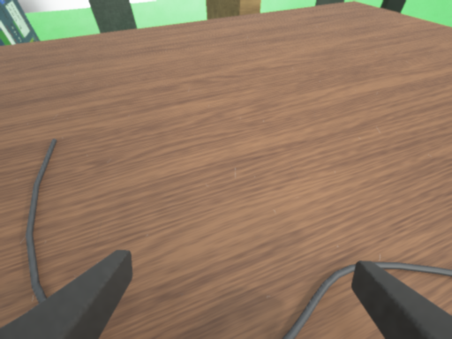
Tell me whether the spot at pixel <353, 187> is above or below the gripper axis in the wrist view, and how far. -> 1.5cm up
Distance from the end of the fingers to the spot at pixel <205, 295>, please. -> 3.6cm
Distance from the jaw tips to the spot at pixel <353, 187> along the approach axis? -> 7.7cm
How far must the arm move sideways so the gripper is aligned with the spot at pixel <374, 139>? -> 13.3cm to the right
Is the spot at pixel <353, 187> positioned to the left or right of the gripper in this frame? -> right
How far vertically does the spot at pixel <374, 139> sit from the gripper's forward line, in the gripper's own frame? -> 4.7cm up
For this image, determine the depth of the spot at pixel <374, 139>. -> 21.6cm
